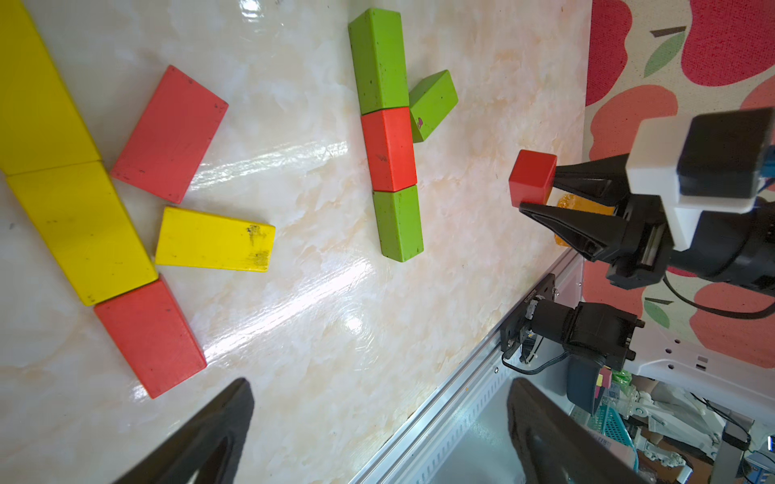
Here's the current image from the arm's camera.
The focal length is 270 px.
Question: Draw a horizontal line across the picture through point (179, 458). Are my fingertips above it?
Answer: Yes.

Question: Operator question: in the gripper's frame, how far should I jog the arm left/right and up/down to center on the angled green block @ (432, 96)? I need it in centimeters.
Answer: To center the angled green block @ (432, 96) on the tool axis, the gripper moves 4.3 cm to the right and 8.4 cm up.

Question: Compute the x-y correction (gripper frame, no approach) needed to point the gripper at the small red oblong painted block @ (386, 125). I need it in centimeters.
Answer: The in-plane displacement from the gripper axis to the small red oblong painted block @ (386, 125) amounts to 0.3 cm to the right and 6.6 cm up.

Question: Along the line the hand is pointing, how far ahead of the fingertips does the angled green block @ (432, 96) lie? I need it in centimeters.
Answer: The angled green block @ (432, 96) is 19.9 cm ahead.

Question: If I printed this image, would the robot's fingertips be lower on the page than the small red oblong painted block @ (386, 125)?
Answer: Yes.

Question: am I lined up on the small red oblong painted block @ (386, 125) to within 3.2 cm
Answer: no

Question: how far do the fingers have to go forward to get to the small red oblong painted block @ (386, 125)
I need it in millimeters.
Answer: Something like 161 mm.

